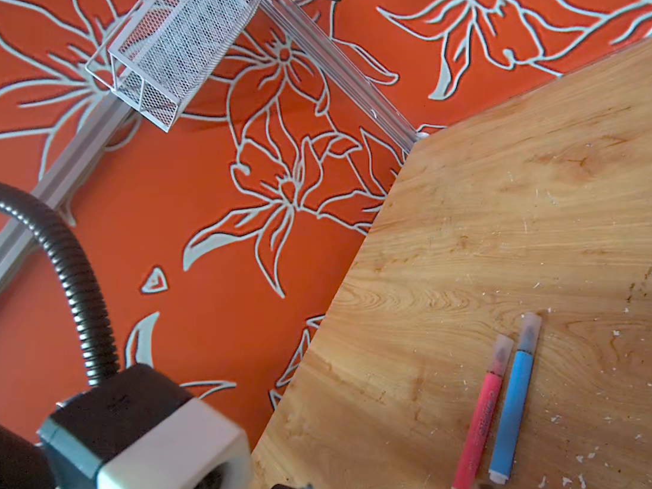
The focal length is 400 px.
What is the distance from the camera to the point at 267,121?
75.7 centimetres

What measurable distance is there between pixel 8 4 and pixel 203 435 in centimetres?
72.8

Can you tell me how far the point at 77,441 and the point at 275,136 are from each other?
68.9 centimetres

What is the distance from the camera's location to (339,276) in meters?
0.796

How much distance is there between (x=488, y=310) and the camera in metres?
0.390

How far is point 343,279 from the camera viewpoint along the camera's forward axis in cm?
79.9

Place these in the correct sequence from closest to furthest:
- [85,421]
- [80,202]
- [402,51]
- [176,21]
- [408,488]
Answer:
[85,421] < [408,488] < [176,21] < [80,202] < [402,51]

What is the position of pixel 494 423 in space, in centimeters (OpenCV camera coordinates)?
(14.3, 14.3, 31.2)

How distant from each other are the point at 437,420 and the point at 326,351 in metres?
0.300

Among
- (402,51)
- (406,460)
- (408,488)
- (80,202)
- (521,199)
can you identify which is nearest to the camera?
(408,488)

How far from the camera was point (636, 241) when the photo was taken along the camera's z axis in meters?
0.290

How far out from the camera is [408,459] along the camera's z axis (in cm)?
37.2

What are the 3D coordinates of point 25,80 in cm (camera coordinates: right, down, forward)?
(-39.5, -20.3, 63.5)

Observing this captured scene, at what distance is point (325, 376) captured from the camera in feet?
1.974

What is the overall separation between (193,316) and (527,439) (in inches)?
21.76

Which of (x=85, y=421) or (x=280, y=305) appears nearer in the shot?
(x=85, y=421)

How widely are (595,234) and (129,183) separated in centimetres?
63.7

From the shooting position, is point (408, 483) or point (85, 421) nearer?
point (85, 421)

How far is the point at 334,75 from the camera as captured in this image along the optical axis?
805mm

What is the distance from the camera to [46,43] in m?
0.647

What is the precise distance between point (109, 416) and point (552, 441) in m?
0.282

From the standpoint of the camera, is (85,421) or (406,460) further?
(406,460)

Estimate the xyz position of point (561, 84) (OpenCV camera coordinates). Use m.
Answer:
(0.309, -0.195, 0.494)
